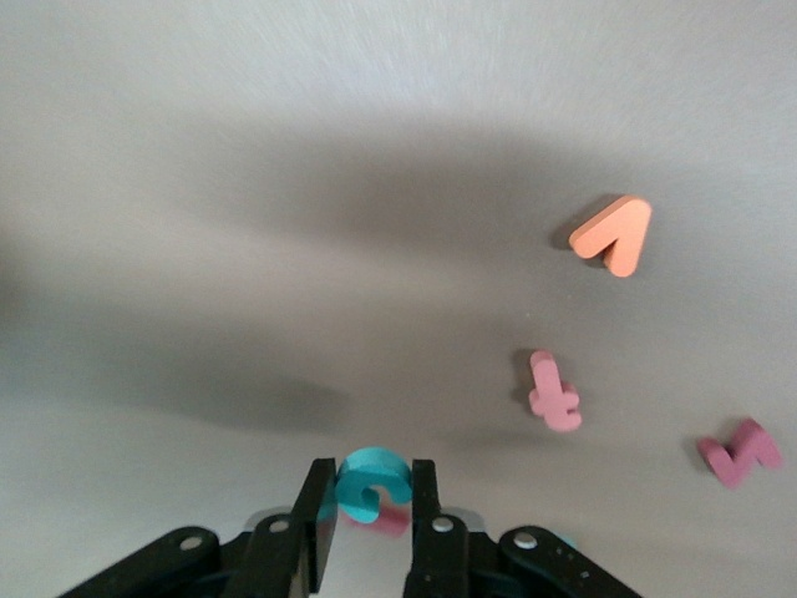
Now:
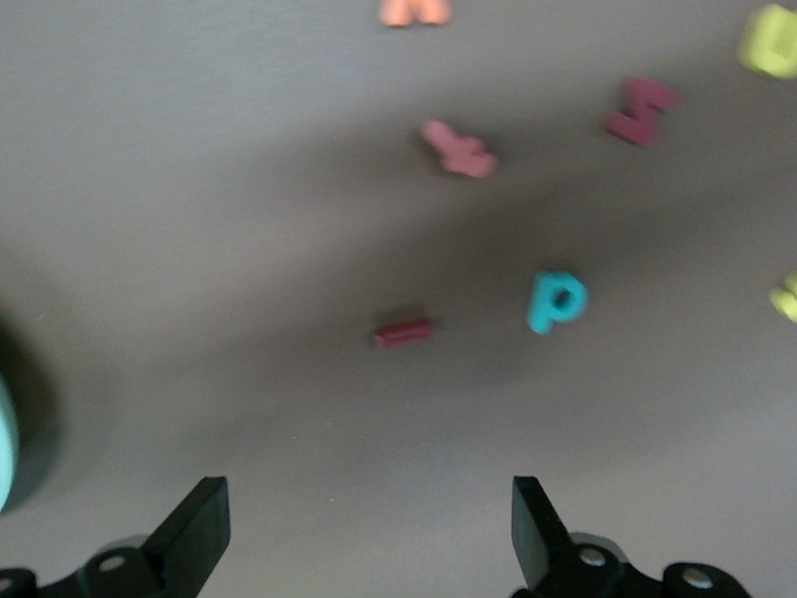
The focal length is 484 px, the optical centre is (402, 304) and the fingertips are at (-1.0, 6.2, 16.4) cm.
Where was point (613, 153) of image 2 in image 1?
[687, 478]
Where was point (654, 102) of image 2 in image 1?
[760, 456]
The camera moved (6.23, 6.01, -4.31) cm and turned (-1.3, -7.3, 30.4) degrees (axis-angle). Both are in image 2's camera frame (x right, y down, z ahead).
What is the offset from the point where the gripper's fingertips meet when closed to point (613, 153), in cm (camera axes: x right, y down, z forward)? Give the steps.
Same point in image 1: (687, 478)
Lens distortion: small
Without the rotation = (687, 478) rotated by (1.3, 7.3, -30.4) degrees = (826, 282)
Parallax in x = 826 - 613 = 213 px
Pixels from centre = 826 - 402 = 424 px
Depth = (focal length · move right - pixels from centre · move ahead) / parallax = (484 · 6.23 - 424 · (-4.31)) / 213 = (3015.32 - (-1827.44)) / 213 = 4842.76 / 213 = 22.7 cm
Right of the camera = (x - centre x) · depth / focal length = (613 - 402) · 22.7 / 484 = 9.9 cm
Down from the camera = (y - centre y) · depth / focal length = (153 - 304) · 22.7 / 484 = -7.1 cm
Offset = (right, down, depth) - fingertips = (9.9, -7.1, 22.7) - (-1.0, 6.2, 16.4) = (10.9, -13.3, 6.3) cm
Between the fingers? no
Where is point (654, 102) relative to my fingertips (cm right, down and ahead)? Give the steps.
Same point in image 1: (760, 456)
Lens distortion: small
Without the rotation = (760, 456) rotated by (1.3, 7.3, -30.4) degrees = (893, 220)
Parallax in x = 893 - 654 = 239 px
Pixels from centre = 893 - 402 = 491 px
Depth = (focal length · move right - pixels from centre · move ahead) / parallax = (484 · 6.23 - 491 · (-4.31)) / 239 = (3015.32 - (-2116.21)) / 239 = 5131.53 / 239 = 21.5 cm
Right of the camera ≈ 11.3 cm
Down from the camera ≈ -9.1 cm
Offset = (right, down, depth) - fingertips = (11.3, -9.1, 21.5) - (-1.0, 6.2, 16.4) = (12.3, -15.3, 5.1) cm
Between the fingers? no
